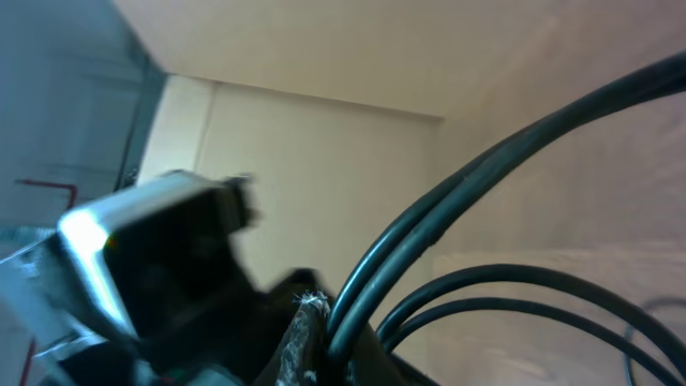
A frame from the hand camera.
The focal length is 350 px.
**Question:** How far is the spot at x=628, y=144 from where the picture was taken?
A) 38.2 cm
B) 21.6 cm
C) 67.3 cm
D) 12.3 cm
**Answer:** A

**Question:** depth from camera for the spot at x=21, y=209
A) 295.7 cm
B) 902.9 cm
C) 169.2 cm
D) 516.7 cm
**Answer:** A

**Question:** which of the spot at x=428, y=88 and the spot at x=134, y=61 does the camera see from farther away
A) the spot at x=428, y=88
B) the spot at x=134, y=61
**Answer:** B

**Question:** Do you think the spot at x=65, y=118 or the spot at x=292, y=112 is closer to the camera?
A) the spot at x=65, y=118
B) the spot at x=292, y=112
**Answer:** B

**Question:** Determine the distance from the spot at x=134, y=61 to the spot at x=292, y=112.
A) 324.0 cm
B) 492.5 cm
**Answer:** A

